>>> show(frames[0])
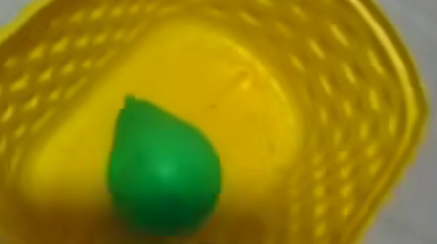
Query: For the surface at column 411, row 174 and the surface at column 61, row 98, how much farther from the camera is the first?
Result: 7cm
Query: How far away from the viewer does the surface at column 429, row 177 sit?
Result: 36cm
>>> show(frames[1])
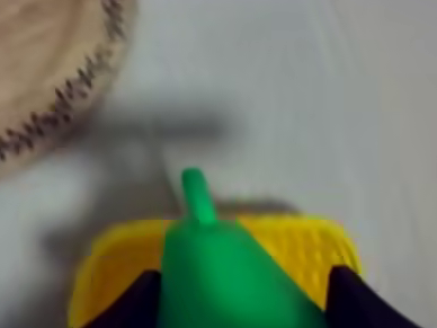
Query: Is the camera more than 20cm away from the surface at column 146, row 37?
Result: Yes
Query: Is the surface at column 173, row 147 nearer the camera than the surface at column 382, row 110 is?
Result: Yes
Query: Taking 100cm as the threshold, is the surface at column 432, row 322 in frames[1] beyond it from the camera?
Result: No
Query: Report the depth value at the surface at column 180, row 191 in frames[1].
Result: 37cm
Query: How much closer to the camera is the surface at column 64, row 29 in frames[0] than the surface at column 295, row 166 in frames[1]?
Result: 16cm
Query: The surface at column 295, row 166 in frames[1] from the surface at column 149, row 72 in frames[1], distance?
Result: 16cm
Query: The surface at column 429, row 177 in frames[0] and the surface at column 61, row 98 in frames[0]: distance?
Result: 27cm
